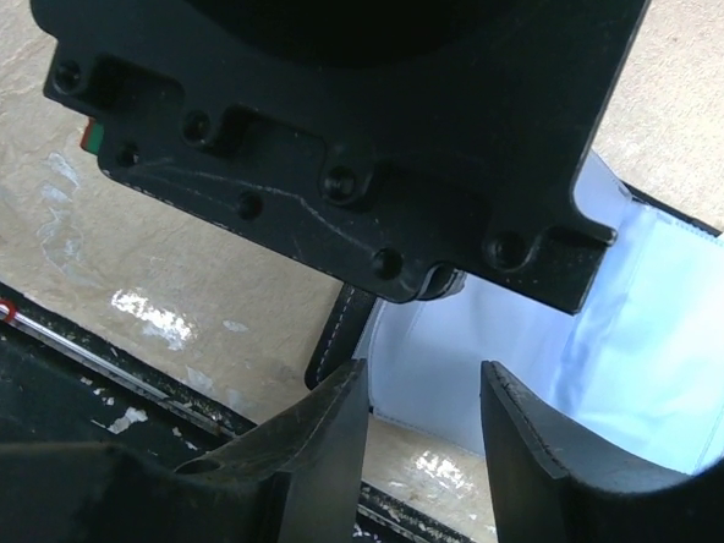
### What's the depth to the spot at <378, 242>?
0.07 m

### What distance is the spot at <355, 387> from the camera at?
0.12 m

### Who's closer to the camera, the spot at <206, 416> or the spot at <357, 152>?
the spot at <357, 152>

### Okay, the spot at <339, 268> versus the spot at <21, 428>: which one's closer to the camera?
the spot at <339, 268>

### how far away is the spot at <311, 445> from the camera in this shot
0.08 m

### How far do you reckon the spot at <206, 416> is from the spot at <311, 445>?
0.10 m

